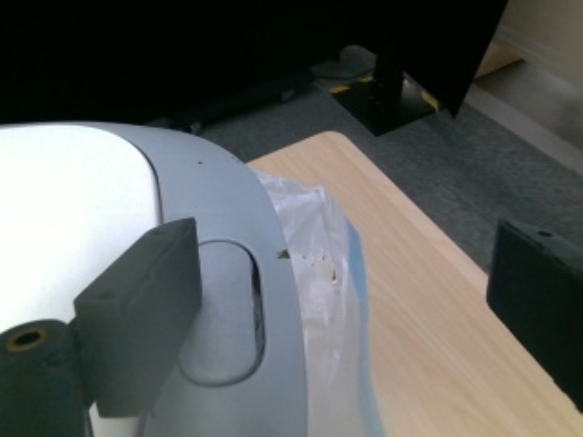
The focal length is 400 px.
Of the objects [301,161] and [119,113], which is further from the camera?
[119,113]

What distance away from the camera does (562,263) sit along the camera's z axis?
7.2 cm

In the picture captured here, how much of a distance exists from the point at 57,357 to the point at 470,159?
4.981ft

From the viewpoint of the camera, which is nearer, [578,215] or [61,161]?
[61,161]

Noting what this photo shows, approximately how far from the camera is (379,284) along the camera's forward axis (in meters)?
0.386

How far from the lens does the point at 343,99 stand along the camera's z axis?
5.368 ft

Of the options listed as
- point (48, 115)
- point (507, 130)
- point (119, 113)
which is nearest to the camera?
point (48, 115)

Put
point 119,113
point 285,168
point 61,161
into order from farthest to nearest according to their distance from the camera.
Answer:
1. point 119,113
2. point 285,168
3. point 61,161

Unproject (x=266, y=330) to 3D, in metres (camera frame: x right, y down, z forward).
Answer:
(-0.006, 0.029, 0.103)

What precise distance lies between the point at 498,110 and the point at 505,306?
5.712ft

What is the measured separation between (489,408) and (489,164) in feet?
4.077

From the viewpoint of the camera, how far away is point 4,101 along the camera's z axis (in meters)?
1.076

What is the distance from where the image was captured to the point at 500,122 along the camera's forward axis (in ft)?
4.967

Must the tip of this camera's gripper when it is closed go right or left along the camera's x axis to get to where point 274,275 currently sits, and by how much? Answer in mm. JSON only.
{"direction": "left", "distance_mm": 19}

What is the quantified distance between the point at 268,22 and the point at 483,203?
0.938 meters

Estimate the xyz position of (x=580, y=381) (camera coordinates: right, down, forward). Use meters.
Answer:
(0.052, 0.029, 0.068)

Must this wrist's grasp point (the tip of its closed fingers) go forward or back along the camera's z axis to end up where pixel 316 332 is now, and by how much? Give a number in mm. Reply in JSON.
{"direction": "forward", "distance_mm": 26}

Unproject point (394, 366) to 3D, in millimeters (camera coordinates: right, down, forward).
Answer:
(89, 128, 336)

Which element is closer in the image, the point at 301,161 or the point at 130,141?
the point at 130,141

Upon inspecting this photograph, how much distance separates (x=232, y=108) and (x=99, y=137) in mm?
1407

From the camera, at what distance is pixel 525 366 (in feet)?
1.076

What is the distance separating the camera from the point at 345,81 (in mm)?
1717

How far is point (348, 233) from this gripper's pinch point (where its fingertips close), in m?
0.071

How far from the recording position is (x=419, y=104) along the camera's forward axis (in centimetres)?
159.3

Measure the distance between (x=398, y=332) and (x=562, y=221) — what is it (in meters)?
1.140

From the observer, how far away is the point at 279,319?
0.105 meters

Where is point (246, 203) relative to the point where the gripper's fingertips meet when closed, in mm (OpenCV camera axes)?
(-28, -12, 21)
